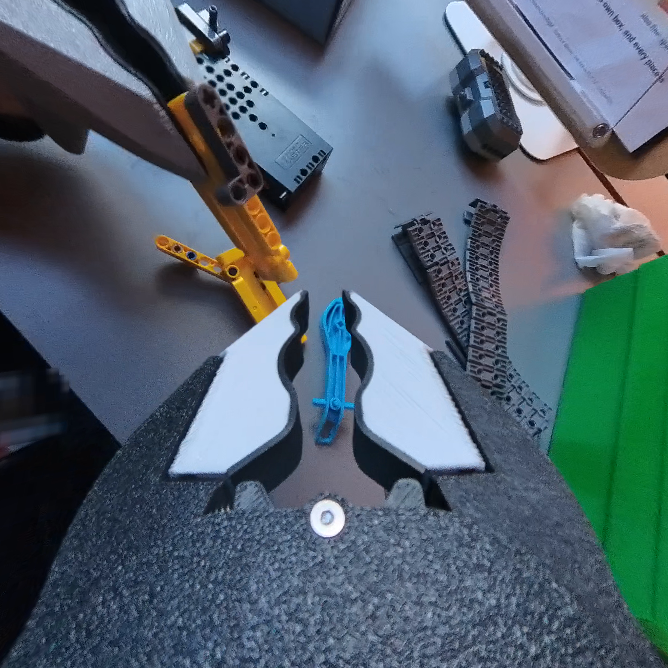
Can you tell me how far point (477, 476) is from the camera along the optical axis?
6.4 centimetres

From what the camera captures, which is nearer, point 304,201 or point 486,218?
point 304,201

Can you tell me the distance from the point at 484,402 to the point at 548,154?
16.73 inches

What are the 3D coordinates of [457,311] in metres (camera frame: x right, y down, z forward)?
(0.102, -0.019, 0.249)

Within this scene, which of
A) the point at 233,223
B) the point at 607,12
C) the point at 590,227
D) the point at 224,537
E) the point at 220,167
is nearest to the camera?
the point at 224,537

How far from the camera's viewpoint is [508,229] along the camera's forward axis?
1.013 feet

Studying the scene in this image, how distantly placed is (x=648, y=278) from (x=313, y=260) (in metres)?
0.301

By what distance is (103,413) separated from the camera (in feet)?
0.519

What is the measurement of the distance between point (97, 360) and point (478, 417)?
186 mm

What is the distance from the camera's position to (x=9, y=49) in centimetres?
7.3

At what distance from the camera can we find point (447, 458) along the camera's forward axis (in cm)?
6.7

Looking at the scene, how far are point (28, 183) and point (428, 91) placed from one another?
357mm

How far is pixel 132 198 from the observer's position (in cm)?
18.6

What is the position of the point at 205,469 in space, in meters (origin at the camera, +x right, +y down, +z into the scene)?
(-0.027, 0.028, 0.063)

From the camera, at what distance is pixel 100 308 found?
168 mm

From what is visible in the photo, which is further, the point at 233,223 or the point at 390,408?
the point at 233,223

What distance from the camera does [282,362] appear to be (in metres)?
0.094
